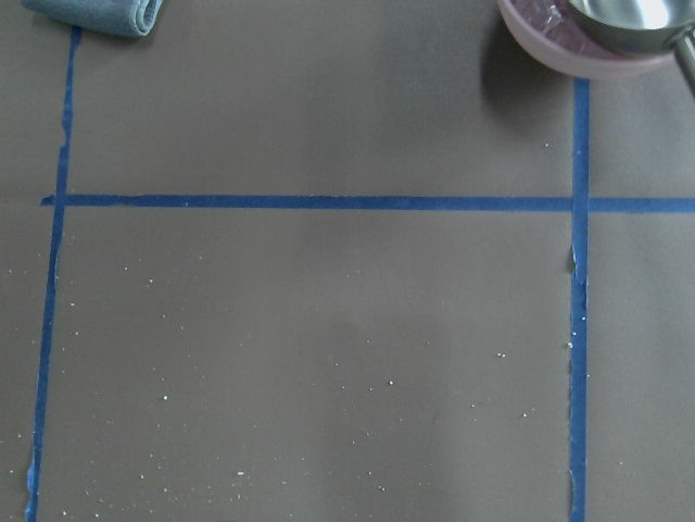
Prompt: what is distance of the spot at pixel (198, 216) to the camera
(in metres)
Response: ~0.390 m

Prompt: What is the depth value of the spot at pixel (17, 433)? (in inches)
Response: ~15.9 in

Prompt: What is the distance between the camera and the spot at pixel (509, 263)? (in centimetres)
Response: ~34.5 cm

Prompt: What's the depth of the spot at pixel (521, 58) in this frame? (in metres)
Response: ~0.354 m

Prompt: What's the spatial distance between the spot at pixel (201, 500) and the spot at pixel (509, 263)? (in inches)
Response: ~11.1 in

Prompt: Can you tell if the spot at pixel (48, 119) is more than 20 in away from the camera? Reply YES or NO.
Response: NO

